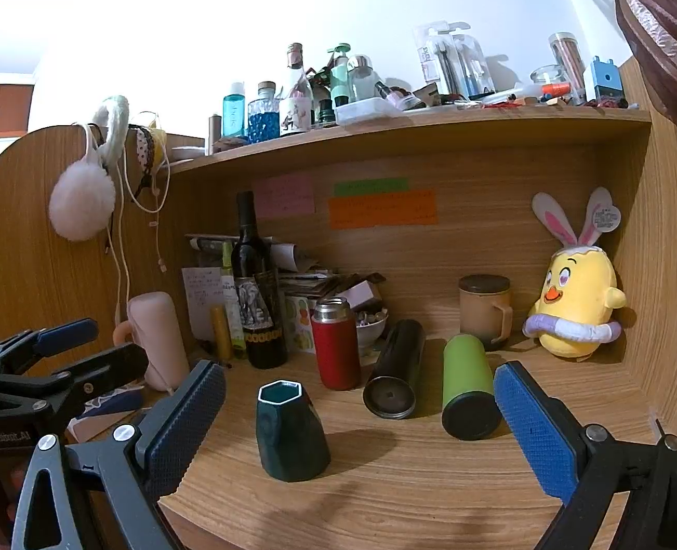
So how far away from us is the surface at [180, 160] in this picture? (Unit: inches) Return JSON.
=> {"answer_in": 20.0}
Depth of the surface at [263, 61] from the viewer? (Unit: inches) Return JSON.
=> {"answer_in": 24.7}
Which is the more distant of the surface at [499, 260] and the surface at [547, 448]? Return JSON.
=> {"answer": "surface at [499, 260]"}
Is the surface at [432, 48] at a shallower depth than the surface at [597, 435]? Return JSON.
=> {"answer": false}
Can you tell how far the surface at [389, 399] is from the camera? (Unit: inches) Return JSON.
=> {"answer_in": 14.4}
